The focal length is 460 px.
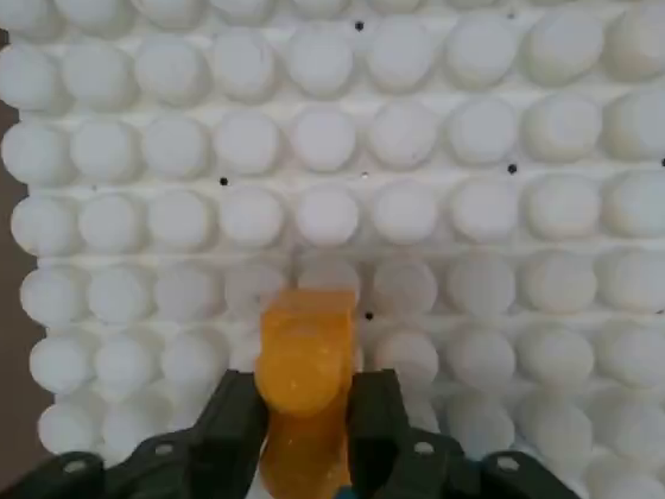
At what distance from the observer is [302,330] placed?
4.88 inches

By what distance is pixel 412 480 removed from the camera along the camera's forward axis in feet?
0.281

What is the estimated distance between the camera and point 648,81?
0.176 metres

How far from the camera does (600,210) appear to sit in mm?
181

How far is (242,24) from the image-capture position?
7.45 inches

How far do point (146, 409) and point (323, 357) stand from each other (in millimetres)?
131

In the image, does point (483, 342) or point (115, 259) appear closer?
point (483, 342)

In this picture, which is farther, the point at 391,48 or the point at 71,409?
the point at 71,409

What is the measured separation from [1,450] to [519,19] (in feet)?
1.098

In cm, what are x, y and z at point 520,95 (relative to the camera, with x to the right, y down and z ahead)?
(7.7, -6.3, 18.5)

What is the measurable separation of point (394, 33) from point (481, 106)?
4.4 cm

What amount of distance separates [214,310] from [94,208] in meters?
0.067

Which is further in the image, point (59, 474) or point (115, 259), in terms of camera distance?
point (115, 259)

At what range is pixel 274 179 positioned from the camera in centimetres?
20.0

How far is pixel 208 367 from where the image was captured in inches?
8.00

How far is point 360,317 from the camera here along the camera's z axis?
0.681 ft

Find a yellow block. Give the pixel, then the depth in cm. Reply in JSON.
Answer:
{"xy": [304, 391], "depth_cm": 12.0}

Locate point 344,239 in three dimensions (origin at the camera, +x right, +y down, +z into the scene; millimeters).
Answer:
(5, -4, 188)
